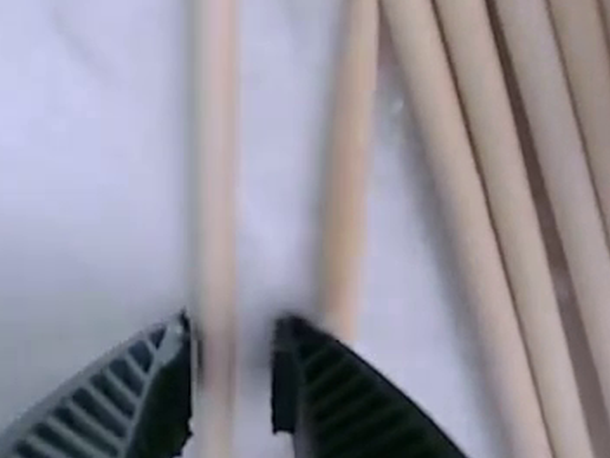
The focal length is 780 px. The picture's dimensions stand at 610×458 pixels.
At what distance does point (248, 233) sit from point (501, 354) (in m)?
0.05

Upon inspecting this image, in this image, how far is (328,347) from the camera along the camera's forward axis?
118 mm

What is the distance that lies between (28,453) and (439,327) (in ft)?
0.24

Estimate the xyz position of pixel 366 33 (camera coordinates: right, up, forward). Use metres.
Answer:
(0.009, 0.029, 0.118)

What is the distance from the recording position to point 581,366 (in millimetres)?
144

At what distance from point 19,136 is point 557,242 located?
90 mm

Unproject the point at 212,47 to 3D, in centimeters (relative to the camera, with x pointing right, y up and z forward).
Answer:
(-1.4, 2.7, 11.7)

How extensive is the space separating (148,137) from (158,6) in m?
0.02

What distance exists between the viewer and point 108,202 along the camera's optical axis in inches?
5.01

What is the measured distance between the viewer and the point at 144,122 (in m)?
0.12

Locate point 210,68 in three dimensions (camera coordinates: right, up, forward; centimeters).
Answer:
(-1.4, 2.5, 11.8)

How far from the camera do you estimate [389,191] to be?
12.9 centimetres

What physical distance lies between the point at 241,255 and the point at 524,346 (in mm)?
51

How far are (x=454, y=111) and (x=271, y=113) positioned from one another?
2.8 cm

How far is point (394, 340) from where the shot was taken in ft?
0.46

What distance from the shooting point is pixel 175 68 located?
0.393 ft

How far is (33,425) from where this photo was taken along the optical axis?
98 mm

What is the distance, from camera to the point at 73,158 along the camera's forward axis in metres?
0.12
